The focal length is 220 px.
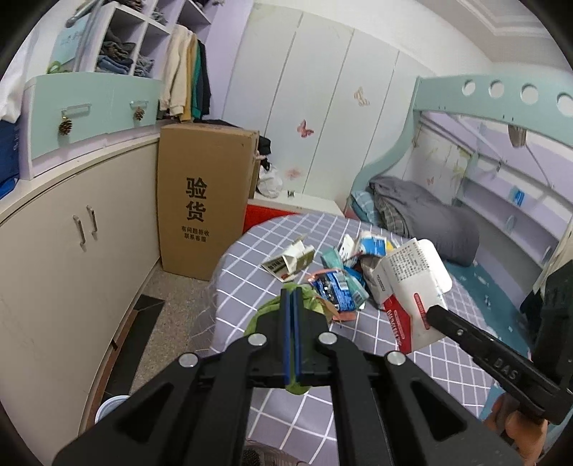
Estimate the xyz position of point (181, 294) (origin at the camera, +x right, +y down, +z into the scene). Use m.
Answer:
(-0.589, 0.302, 1.080)

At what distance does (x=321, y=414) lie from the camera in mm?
164

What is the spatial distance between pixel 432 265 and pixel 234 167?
0.882 m

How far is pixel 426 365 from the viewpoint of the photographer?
228 mm

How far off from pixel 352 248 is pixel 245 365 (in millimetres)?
395

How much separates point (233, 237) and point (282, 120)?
3.107 ft

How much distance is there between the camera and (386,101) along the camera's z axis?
1348mm

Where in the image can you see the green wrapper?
(311,299)

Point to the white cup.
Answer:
[109,407]

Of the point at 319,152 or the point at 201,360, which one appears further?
the point at 319,152

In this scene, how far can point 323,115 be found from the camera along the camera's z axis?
1.425 m

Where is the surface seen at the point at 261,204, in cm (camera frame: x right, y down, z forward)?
(-17.6, -23.0, 141.0)

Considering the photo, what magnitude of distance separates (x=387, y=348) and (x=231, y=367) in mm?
263

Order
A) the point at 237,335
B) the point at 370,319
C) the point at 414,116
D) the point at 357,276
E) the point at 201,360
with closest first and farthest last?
the point at 201,360, the point at 237,335, the point at 370,319, the point at 357,276, the point at 414,116

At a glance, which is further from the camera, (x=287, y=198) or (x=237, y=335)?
(x=287, y=198)

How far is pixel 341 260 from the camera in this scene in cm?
37.7

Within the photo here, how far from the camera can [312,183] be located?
1.707 metres

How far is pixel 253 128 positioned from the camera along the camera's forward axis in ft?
4.768

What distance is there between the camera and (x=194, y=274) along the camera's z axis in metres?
1.196
